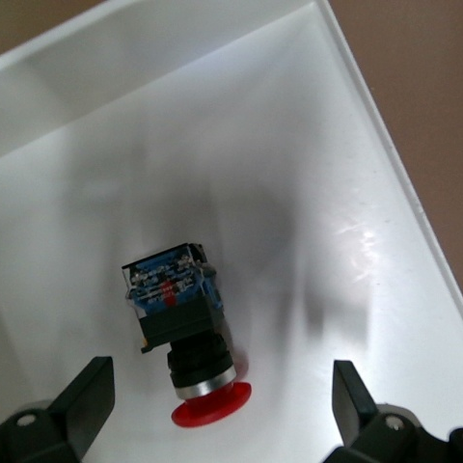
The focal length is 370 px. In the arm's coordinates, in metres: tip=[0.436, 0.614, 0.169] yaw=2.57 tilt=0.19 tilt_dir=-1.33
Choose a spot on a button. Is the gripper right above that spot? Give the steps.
Button: pixel (180, 334)
Spot straight below the gripper: (227, 367)
Gap right in the image ~ -0.020 m
Gap up in the image ~ 0.016 m
Image right, in the arm's axes = (cos(yaw), sin(yaw)) = (cos(2.57), sin(2.57)) = (-0.841, 0.541)
Image up, in the arm's axes = (-sin(yaw), cos(yaw)) = (-0.541, -0.841)
Move = gap right * image right + gap up * image up = -0.020 * (-0.841, 0.541) + 0.016 * (-0.541, -0.841) = (0.008, -0.024) m
New position = tip + move = (0.436, 0.614) + (0.008, -0.024) = (0.444, 0.590) m
Distance to move = sqrt(0.008**2 + (-0.024)**2) = 0.025 m
Lined up (within 0.02 m)? 0.025 >= 0.02, so no
